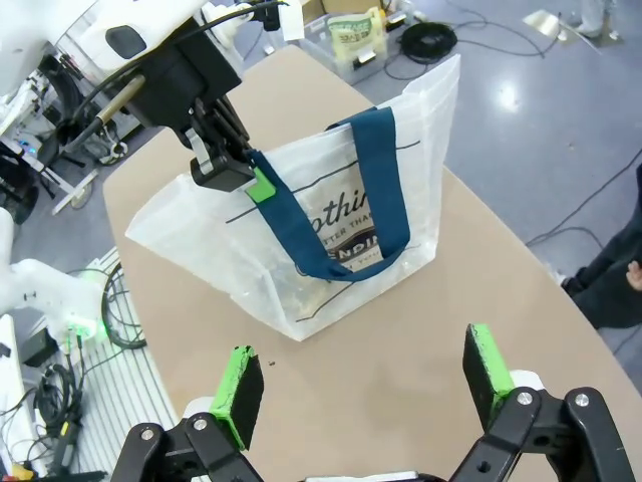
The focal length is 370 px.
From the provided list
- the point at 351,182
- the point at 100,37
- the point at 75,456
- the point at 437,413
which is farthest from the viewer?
the point at 75,456

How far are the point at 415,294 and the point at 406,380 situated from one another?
0.13 meters

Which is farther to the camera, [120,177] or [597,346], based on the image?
[120,177]

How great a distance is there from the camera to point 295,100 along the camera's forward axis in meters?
0.80

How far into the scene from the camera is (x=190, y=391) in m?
0.56

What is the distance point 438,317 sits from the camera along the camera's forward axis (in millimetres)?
496

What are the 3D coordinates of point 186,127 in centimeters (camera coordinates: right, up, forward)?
(-7.4, 7.2, 19.7)

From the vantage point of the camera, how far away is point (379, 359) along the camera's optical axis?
0.50 metres

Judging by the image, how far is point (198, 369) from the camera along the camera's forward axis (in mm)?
576

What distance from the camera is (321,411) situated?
0.49m

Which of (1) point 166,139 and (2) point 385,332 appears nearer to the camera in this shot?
(2) point 385,332

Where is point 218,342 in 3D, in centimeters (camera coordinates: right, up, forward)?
(-15.9, -15.3, 58.7)

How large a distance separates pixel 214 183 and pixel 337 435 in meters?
0.40

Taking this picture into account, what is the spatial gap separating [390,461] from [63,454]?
2.481ft

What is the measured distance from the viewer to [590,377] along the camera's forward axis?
383mm

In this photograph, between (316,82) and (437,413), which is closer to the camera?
(437,413)

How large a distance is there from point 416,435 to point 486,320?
0.18 m

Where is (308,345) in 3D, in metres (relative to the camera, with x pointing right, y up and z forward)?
(-0.007, -0.142, 0.538)

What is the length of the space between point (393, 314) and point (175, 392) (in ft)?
1.27

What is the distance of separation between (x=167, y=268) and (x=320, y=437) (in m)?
0.44

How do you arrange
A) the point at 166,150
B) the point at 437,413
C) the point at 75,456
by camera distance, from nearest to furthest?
the point at 437,413 → the point at 75,456 → the point at 166,150

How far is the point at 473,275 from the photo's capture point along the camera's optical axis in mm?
506

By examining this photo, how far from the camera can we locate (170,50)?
15.9cm
